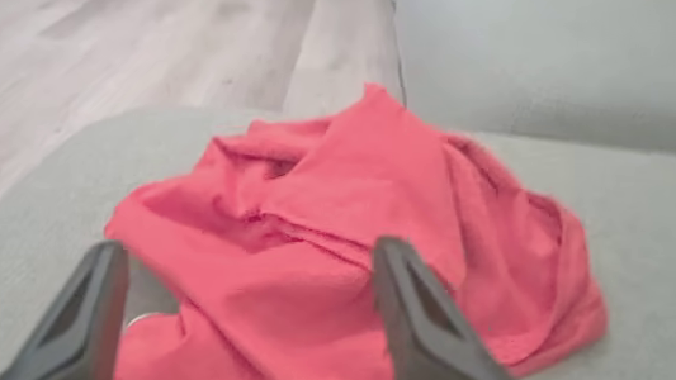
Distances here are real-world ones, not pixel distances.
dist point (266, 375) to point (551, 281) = 0.143 metres.
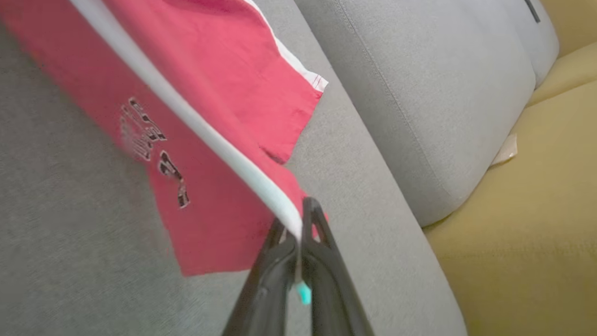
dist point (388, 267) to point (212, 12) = 0.342 metres.
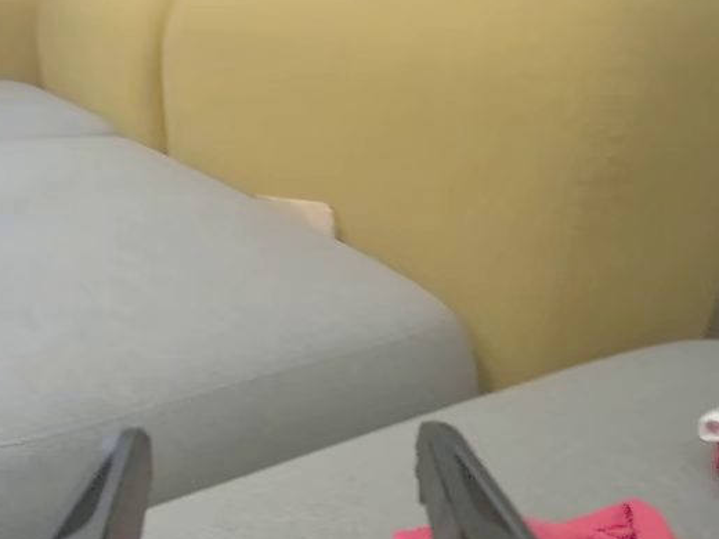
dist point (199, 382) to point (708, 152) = 0.553 metres.
